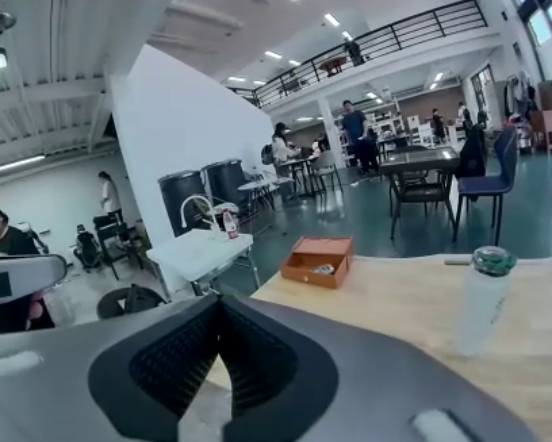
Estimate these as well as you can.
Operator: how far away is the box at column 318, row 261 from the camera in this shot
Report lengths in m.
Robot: 0.88 metres
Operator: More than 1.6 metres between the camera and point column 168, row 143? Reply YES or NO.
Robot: YES
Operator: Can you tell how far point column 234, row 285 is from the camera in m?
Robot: 1.68 metres
